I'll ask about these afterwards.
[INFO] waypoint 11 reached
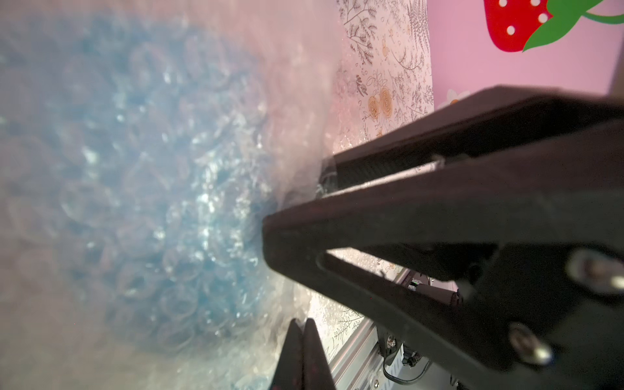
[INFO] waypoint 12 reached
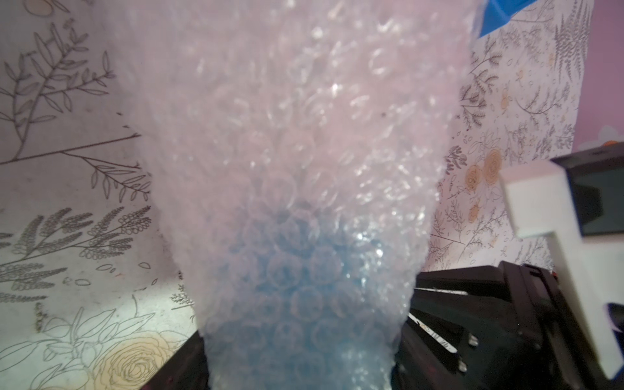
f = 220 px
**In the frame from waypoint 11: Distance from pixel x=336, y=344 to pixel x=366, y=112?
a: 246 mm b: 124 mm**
a

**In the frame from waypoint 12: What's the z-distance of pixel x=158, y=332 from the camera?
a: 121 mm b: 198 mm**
a

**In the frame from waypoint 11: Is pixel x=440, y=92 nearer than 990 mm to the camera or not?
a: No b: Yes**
b

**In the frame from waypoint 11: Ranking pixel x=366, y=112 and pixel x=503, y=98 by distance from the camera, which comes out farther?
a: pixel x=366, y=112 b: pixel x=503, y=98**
a

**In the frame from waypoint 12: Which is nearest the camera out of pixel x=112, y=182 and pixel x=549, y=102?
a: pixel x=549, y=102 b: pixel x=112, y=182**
b

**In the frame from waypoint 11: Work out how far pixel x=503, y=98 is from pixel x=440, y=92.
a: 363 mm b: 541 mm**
b

